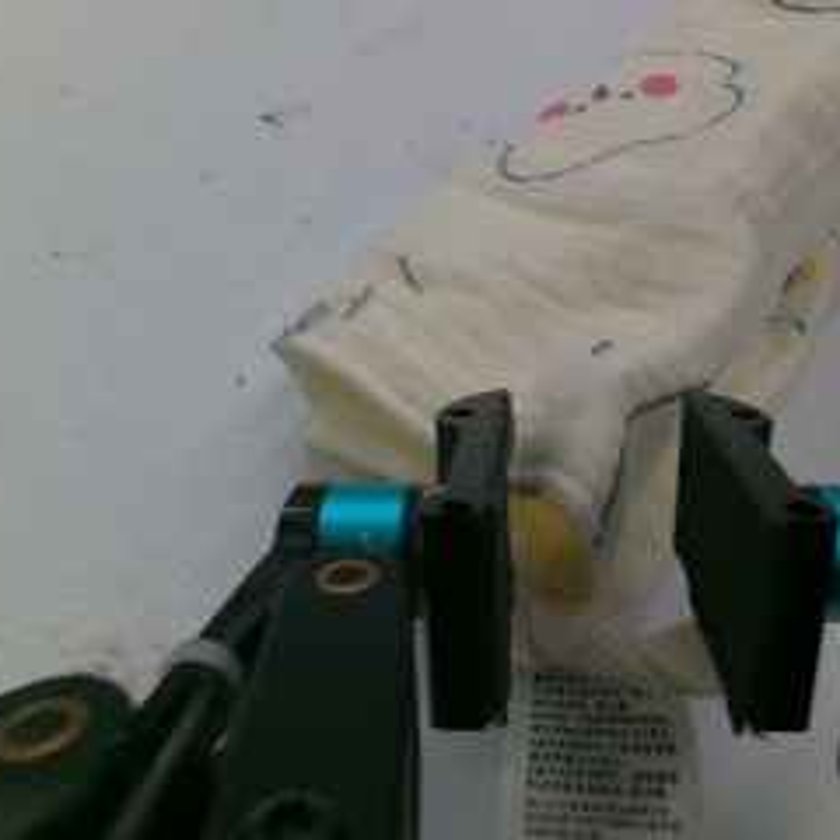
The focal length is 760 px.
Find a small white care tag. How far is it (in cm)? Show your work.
Location: (600, 778)
Endpoints: (505, 754), (694, 754)
Span in the image = 694 - 505 = 189 px
Physical span ≈ 2.9 cm
Distance = focal length * physical span / span in the image = 760 * 2.9 / 189 = 11.7 cm
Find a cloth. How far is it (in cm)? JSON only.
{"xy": [607, 278], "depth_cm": 12.5}
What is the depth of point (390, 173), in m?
0.192
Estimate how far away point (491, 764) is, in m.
0.115
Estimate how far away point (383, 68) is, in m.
0.219
